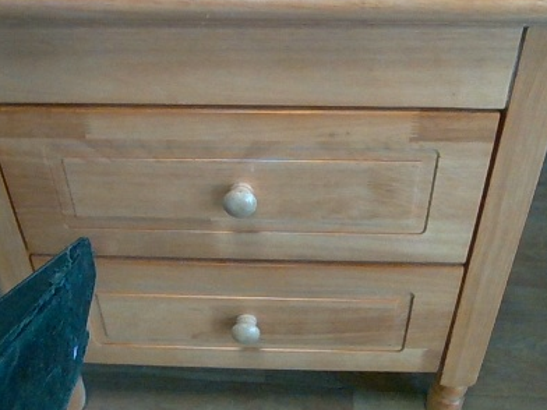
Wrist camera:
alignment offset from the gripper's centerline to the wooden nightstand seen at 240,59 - 3 centimetres left / 8 centimetres down.
